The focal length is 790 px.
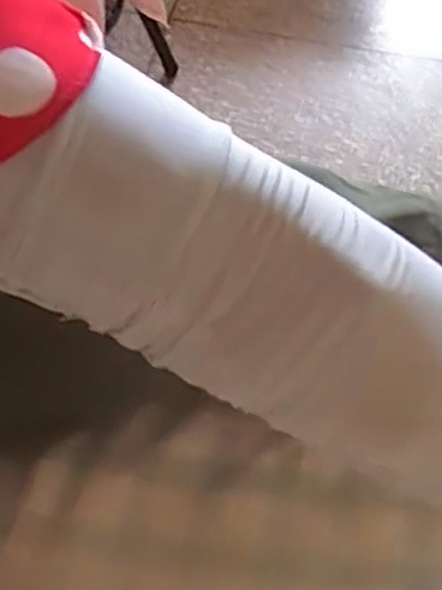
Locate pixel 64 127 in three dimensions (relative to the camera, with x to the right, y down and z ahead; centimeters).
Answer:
(-4.1, -4.4, 21.0)

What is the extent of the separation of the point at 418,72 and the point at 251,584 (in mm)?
1039

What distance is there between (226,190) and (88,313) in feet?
0.21

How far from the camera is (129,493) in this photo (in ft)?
1.42

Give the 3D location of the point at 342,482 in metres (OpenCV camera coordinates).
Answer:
(0.066, 0.099, 0.435)

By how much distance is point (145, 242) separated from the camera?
0.812 feet

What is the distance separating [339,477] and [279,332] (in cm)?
20.2

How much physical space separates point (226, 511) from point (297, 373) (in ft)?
0.60

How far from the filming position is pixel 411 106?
1.23m

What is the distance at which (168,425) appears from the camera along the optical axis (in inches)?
17.54

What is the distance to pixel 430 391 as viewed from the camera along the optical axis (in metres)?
0.26

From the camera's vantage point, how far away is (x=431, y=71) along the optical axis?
4.142 ft

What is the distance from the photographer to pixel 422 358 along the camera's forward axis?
9.98 inches

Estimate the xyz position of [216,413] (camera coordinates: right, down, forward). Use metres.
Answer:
(-0.001, 0.064, 0.450)

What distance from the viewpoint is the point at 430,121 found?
122.0 centimetres

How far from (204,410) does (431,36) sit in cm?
106.3

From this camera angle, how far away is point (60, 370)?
16.89 inches
